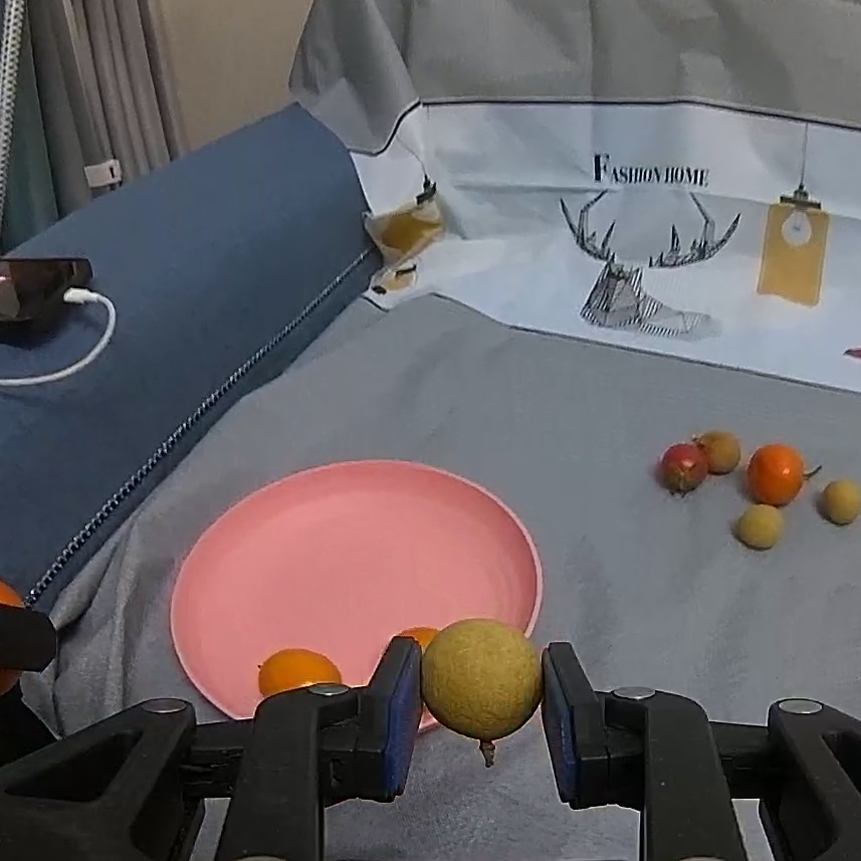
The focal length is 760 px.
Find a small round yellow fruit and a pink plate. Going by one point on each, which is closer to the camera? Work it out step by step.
Small round yellow fruit: pixel (481, 668), depth ≈ 12.7 cm
Pink plate: pixel (337, 560), depth ≈ 43.4 cm
Compare the depths: 12.7 < 43.4
Closer: small round yellow fruit
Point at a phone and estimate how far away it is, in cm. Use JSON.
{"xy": [7, 296], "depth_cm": 38.1}
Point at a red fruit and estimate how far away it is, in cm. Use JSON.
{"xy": [682, 468], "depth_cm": 47.5}
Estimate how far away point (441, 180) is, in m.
0.743
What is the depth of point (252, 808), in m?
0.069
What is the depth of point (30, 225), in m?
0.823
